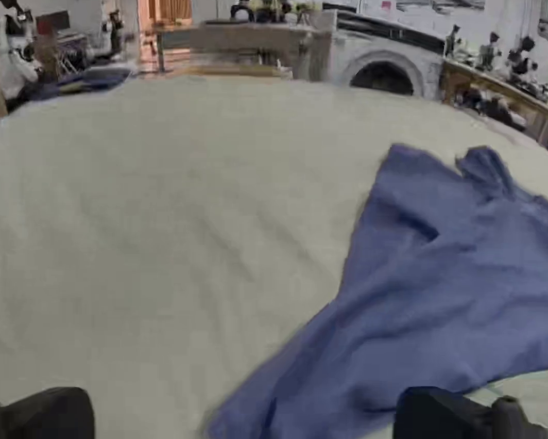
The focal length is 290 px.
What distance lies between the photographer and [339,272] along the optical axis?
218 mm

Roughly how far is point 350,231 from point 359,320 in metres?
0.095

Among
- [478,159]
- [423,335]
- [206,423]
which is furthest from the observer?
[478,159]

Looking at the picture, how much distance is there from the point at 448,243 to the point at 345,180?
136 mm

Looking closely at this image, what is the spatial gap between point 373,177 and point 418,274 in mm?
164

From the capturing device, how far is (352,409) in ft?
0.455

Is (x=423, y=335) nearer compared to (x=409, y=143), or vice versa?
(x=423, y=335)

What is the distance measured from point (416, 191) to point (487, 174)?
0.203m

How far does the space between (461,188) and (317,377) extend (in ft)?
1.053

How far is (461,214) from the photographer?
0.949ft

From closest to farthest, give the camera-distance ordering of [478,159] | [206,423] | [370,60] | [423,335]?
[206,423] → [423,335] → [478,159] → [370,60]

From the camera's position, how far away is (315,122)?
1.581 feet

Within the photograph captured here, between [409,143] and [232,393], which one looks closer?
[232,393]

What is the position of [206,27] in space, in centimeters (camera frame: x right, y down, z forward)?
(-29.5, -94.2, 121.6)

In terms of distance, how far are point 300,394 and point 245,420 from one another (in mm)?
34

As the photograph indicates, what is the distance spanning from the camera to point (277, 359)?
0.510 feet

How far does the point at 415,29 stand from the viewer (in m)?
1.090

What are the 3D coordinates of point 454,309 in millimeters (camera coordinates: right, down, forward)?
(143, 65, 195)

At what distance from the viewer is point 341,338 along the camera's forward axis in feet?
0.560

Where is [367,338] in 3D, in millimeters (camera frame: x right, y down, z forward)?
(63, 75, 174)

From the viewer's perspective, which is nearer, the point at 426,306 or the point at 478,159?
the point at 426,306

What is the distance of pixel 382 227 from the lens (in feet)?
0.859

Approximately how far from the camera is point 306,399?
141mm
